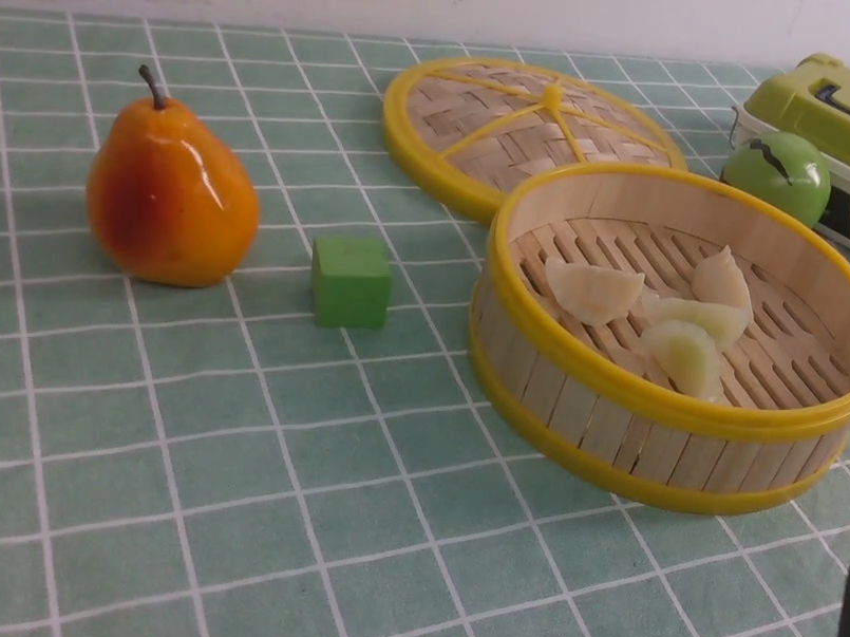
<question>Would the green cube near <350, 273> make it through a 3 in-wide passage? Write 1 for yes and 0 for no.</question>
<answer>1</answer>
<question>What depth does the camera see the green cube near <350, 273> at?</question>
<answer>Depth: 19.6 in.</answer>
